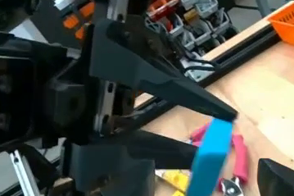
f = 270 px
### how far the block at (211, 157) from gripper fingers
0.009 m.

